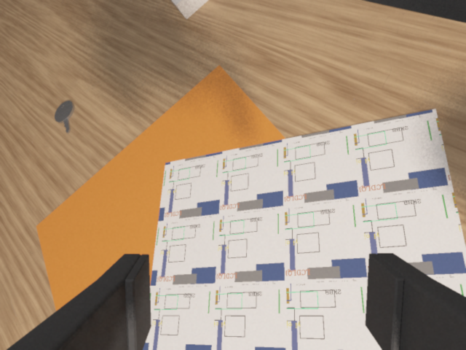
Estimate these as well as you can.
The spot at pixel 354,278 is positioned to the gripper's right.
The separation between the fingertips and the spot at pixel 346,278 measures 13 cm.
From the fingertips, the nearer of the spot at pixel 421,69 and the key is the spot at pixel 421,69.
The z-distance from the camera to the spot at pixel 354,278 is 23 cm.
